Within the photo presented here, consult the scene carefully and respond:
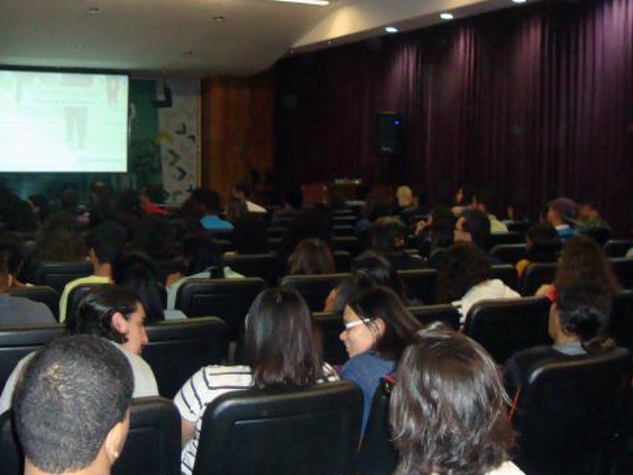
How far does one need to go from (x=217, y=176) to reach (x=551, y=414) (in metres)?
15.0

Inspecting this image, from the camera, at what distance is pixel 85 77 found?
16314 mm

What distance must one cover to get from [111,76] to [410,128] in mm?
5797

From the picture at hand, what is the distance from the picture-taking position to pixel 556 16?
11.6m

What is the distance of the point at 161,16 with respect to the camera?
13.2 meters

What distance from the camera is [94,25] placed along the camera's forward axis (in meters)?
13.5

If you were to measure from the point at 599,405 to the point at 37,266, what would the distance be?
3767mm

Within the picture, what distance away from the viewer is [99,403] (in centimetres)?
163

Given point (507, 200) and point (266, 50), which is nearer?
point (507, 200)

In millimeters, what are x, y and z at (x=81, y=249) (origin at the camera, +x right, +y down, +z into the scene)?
(-1588, 84, 6184)

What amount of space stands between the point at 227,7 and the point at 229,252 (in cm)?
614

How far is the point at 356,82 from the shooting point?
1540 centimetres

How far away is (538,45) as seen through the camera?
1183cm

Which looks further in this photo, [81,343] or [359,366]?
[359,366]

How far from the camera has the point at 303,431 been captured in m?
2.63

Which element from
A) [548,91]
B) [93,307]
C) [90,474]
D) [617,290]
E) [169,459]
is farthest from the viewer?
[548,91]

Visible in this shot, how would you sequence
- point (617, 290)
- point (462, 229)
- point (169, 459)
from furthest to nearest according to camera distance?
point (462, 229) > point (617, 290) > point (169, 459)

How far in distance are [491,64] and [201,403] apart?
10.6 meters

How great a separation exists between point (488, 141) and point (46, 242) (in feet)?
26.0

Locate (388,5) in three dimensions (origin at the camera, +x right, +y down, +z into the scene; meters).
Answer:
(0.96, -3.10, 12.40)

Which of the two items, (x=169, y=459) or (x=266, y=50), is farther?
(x=266, y=50)

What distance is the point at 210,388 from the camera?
2865mm

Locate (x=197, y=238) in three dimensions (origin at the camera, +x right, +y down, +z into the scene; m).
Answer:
(-0.71, 0.00, 5.48)
